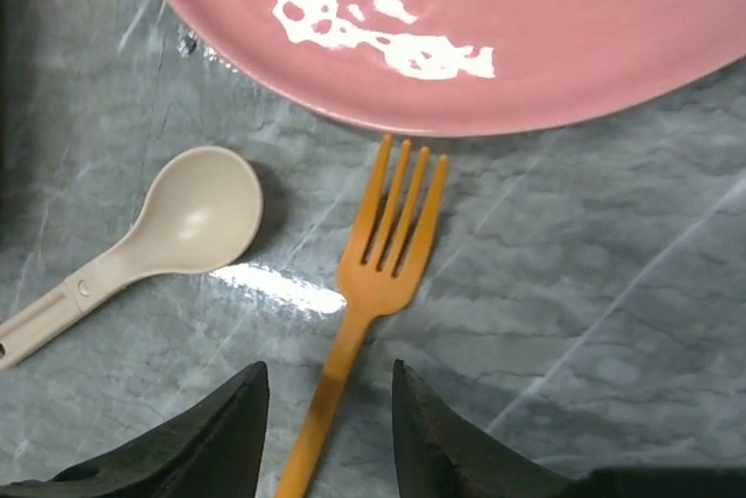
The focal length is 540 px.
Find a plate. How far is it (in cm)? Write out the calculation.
Location: (413, 60)
Edges: (228, 61), (733, 61)
Size in pixels = 733 - 228 = 505 px
True size: about 11.4 cm
Distance from the camera = focal length * true size / size in pixels = 540 * 11.4 / 505 = 12.2 cm
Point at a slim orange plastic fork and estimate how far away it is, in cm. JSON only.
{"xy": [377, 283], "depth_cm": 15.1}
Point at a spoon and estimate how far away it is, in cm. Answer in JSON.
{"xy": [197, 222], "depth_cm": 15.9}
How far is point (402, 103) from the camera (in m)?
0.133
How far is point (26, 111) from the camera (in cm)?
17.7
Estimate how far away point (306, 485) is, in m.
0.172
